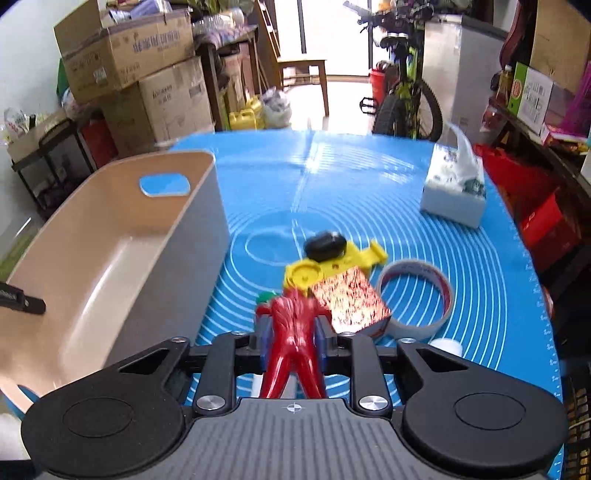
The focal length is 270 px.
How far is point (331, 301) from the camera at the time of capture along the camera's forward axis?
226 mm

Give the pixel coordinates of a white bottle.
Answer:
(447, 345)

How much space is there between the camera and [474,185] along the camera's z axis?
0.29 m

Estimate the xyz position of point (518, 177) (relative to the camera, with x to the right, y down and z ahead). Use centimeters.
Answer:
(79.4, -29.3, 69.8)

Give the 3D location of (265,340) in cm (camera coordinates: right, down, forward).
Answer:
(-1.1, 3.1, 10.3)

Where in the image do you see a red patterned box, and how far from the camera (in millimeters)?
(351,299), 225 millimeters

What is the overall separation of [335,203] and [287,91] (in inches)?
85.18

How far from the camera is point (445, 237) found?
1.014 feet

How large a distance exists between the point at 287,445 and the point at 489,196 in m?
0.47

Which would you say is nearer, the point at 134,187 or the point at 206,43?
the point at 134,187

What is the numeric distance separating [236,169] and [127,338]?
1.228ft

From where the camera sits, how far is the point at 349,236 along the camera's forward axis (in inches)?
12.70

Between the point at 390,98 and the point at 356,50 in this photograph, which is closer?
the point at 390,98

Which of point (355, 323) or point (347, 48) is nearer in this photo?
point (355, 323)

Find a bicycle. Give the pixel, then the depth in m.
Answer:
(403,89), 0.747 m

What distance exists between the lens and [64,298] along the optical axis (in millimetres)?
244

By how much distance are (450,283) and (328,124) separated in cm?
164.1

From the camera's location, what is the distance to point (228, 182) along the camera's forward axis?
1.399 feet

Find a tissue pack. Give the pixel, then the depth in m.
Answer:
[454,192], 0.297 m

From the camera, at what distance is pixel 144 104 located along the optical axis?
0.70m

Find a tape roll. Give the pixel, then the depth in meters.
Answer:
[416, 295], 0.260 meters

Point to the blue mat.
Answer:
(362, 192)

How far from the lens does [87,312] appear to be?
27.0cm
